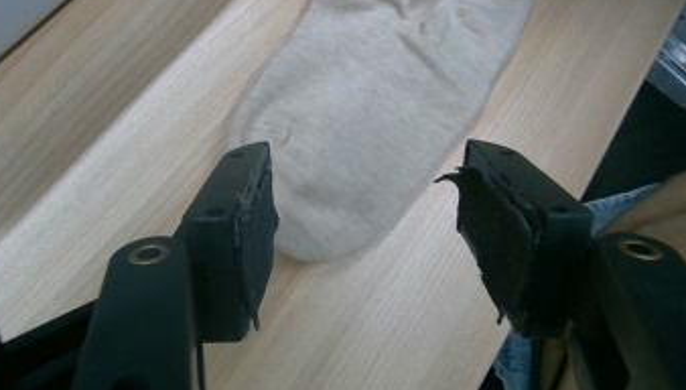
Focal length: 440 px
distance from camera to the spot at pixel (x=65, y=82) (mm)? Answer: 160
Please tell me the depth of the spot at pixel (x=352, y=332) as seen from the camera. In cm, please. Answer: 16.8
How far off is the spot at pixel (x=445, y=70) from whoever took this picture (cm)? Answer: 19.9
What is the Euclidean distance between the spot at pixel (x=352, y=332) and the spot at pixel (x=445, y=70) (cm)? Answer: 12.1
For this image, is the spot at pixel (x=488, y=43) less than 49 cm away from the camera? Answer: Yes.
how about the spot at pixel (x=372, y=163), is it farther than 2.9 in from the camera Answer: Yes.
